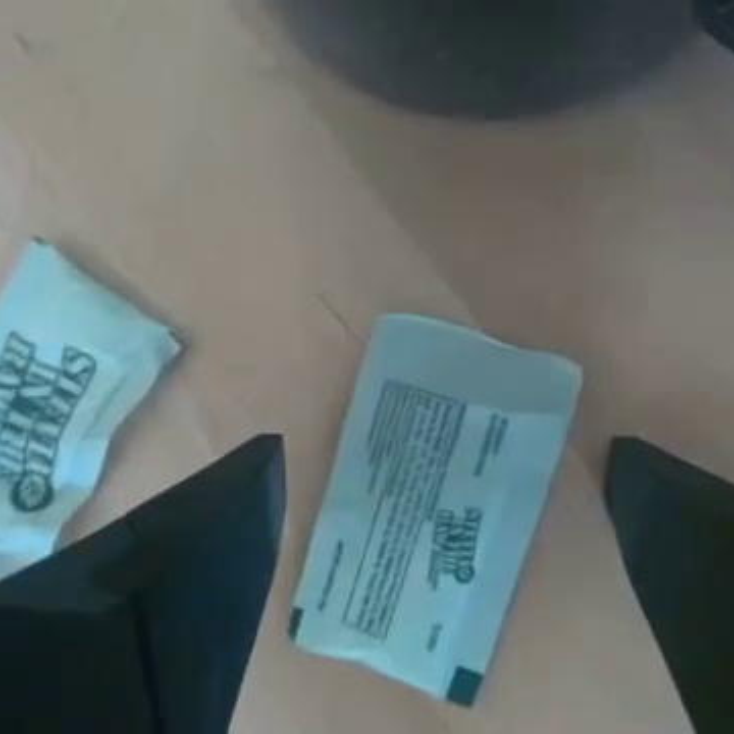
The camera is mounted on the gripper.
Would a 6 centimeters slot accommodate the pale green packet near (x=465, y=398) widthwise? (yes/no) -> Yes
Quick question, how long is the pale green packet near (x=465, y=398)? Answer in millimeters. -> About 61 millimeters
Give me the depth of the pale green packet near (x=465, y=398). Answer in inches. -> About 4.3 inches
